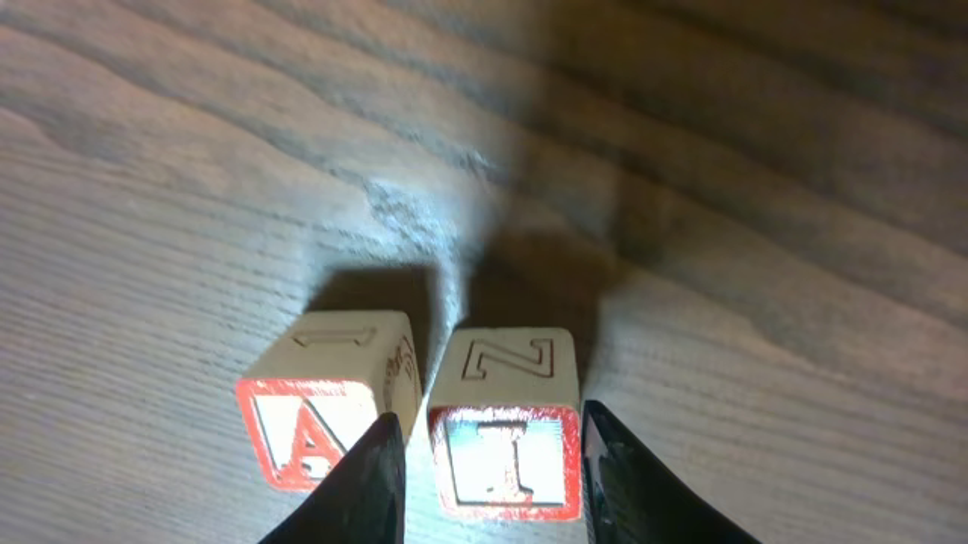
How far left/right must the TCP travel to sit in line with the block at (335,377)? Left 2.8 cm.
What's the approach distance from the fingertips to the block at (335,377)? ~0.7 cm.
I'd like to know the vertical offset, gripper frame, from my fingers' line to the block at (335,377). Up 1.2 cm.
